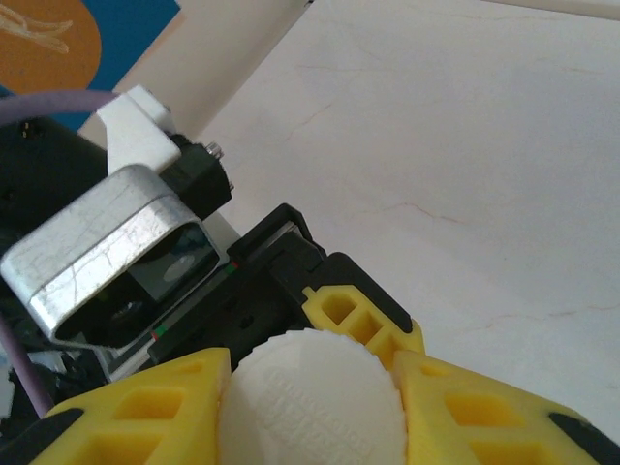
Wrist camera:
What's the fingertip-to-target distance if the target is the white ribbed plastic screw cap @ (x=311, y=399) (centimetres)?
2.0 cm
